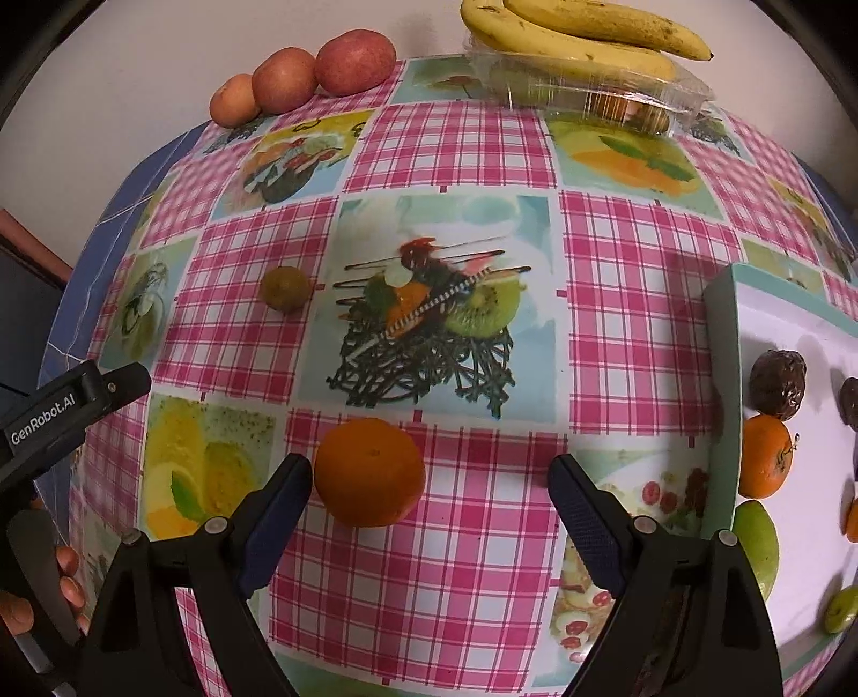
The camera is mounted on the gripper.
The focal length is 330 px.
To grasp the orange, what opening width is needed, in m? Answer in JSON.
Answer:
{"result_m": 0.038}
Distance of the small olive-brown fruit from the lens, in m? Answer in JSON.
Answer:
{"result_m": 0.148}
